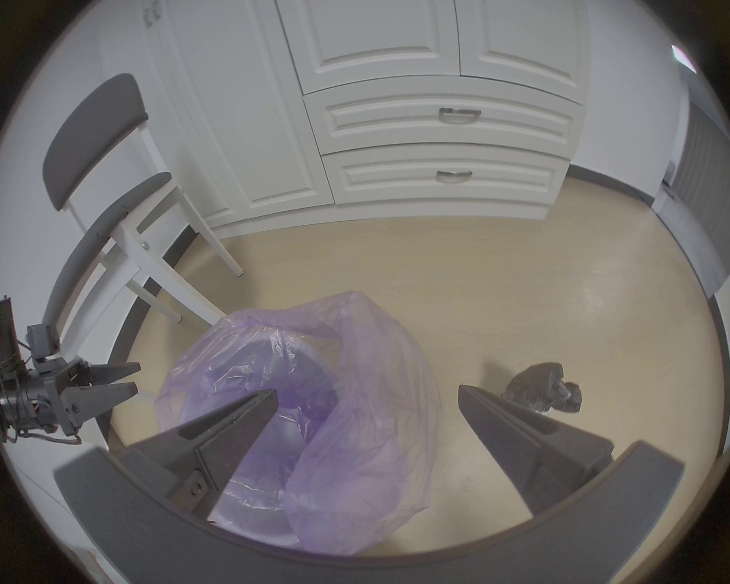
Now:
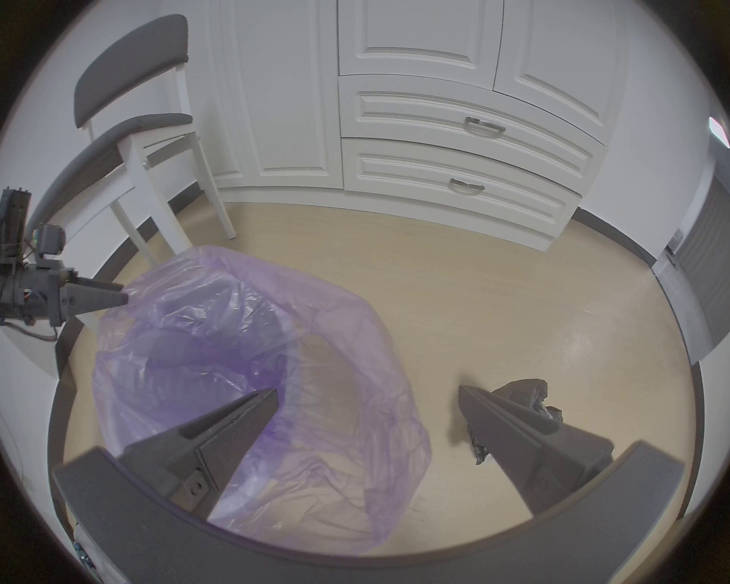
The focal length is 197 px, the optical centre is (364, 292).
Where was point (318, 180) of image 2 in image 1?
[308, 200]
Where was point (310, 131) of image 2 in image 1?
[289, 155]
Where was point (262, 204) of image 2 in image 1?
[259, 234]
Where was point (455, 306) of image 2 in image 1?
[467, 298]
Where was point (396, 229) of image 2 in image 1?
[394, 231]
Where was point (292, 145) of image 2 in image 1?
[275, 173]
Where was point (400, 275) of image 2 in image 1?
[409, 278]
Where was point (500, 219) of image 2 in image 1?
[493, 198]
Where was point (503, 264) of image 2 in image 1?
[505, 243]
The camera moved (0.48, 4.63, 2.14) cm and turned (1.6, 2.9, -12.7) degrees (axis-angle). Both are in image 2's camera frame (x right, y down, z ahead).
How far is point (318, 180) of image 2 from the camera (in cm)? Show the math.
Same point in image 1: (308, 200)
Lens distortion: too large to triangulate
Depth by eye ≈ 63.1 cm
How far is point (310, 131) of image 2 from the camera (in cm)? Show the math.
Same point in image 1: (289, 155)
Lens distortion: too large to triangulate
Depth by eye ≈ 49.5 cm
